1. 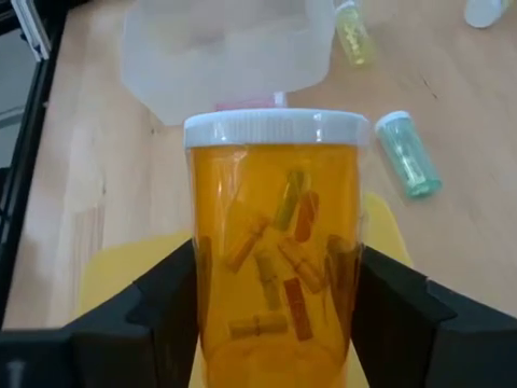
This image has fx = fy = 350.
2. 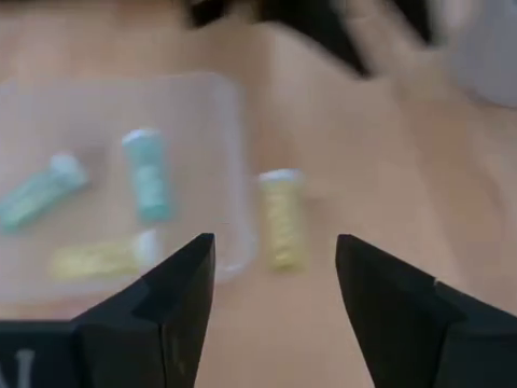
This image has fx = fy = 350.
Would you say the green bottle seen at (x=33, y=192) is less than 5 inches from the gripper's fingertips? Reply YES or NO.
NO.
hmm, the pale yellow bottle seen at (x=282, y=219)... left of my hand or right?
Right.
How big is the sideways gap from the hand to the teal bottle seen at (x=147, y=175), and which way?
Left by 3.2 inches.
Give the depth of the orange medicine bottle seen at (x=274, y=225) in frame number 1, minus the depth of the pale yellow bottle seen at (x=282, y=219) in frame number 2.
-6.7 inches.
